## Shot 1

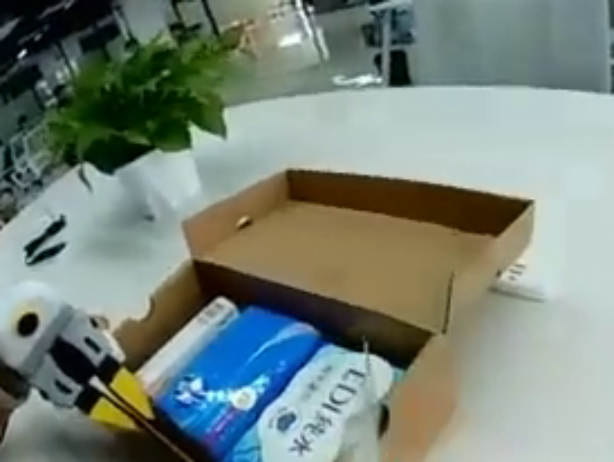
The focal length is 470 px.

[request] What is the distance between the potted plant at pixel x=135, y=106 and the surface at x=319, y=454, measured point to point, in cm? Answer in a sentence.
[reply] The straight-line distance between the potted plant at pixel x=135, y=106 and the surface at x=319, y=454 is 67.6 cm.
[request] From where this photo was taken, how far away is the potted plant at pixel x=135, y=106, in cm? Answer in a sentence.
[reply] The estimated depth of the potted plant at pixel x=135, y=106 from the camera is 75.6 cm.
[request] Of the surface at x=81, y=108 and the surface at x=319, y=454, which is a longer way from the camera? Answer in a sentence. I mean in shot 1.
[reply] From the camera's viewpoint, the farther of the surface at x=81, y=108 and the surface at x=319, y=454 is the surface at x=81, y=108.
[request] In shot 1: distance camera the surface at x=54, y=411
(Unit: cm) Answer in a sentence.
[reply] The depth of the surface at x=54, y=411 is 51.1 cm.
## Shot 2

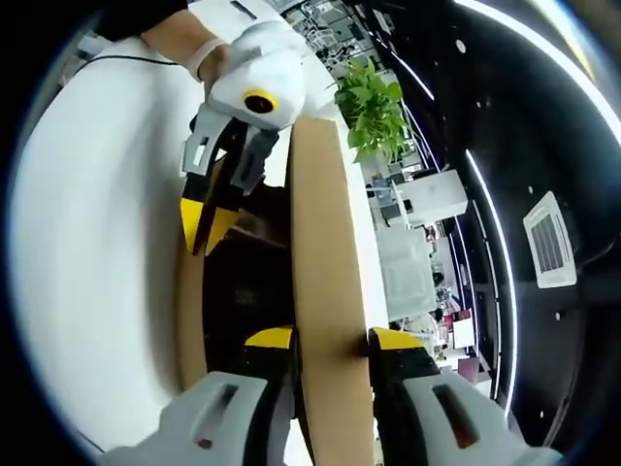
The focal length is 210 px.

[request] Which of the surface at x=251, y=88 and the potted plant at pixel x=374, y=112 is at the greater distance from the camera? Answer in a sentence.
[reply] Ranking the surface at x=251, y=88 and the potted plant at pixel x=374, y=112 by depth, the farther comes out as the potted plant at pixel x=374, y=112.
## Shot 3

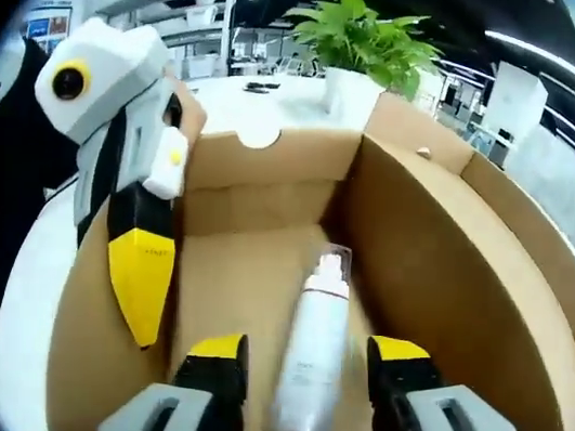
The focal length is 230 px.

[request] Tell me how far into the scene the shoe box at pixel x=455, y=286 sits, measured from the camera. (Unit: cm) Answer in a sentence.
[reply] From where the picture was taken, the shoe box at pixel x=455, y=286 is about 7.8 cm away.
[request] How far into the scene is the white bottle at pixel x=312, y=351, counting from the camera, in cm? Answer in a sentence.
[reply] The estimated depth of the white bottle at pixel x=312, y=351 from the camera is 8.8 cm.
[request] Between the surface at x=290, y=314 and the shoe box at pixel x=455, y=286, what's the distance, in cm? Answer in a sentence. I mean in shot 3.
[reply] From the surface at x=290, y=314 to the shoe box at pixel x=455, y=286 it is 10.0 cm.
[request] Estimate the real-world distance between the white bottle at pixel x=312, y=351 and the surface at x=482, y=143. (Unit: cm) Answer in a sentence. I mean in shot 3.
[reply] The white bottle at pixel x=312, y=351 and the surface at x=482, y=143 sit about 397.7 cm from each other.
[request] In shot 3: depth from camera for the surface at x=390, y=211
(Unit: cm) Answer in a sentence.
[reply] The surface at x=390, y=211 appears at a camera distance of 13.0 cm.
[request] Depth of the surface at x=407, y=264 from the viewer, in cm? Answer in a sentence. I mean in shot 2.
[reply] The range from the camera to the surface at x=407, y=264 is 97.5 cm.
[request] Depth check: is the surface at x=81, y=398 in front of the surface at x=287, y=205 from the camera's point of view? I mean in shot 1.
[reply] Yep
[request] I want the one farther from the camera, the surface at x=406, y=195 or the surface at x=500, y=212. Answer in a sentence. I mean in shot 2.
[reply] Of the two, the surface at x=406, y=195 and the surface at x=500, y=212, the farther is the surface at x=406, y=195.
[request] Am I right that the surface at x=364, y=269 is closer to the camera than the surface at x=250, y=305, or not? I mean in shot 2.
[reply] Nope
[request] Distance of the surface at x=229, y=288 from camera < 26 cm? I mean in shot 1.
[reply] Nope
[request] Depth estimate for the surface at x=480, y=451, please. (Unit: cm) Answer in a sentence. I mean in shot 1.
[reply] Measured from the camera, the surface at x=480, y=451 is 29.1 cm away.
